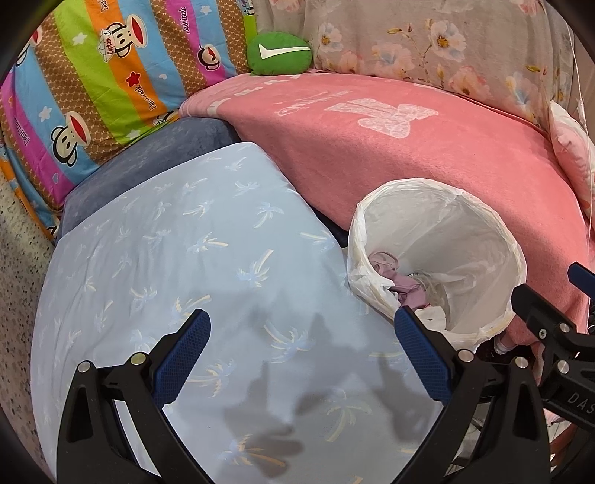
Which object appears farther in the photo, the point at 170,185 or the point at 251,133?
the point at 251,133

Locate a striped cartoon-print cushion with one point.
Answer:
(93, 86)

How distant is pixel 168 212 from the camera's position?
1.143 feet

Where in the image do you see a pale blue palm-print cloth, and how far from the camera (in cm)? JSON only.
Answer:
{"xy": [179, 261], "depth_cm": 27.4}

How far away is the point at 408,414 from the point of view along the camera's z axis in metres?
0.139

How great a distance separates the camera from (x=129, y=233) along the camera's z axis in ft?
1.075

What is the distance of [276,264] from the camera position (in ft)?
0.841

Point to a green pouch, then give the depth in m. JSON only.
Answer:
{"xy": [280, 53], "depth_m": 0.874}

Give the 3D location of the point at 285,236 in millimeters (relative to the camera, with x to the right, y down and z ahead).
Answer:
(-21, -9, 284)

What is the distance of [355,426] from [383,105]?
0.633 metres

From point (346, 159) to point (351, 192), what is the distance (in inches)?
2.78

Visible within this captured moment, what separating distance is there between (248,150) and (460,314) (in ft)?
1.743

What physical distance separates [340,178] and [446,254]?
10.34 inches

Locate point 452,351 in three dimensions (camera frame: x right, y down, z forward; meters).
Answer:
(0.058, 0.042, 0.067)

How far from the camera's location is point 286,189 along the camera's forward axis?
349mm

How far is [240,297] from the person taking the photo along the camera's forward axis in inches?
9.19

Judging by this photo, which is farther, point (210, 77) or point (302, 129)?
point (210, 77)

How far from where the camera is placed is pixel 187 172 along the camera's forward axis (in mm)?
434

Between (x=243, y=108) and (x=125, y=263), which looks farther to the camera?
(x=243, y=108)

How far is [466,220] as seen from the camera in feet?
0.971
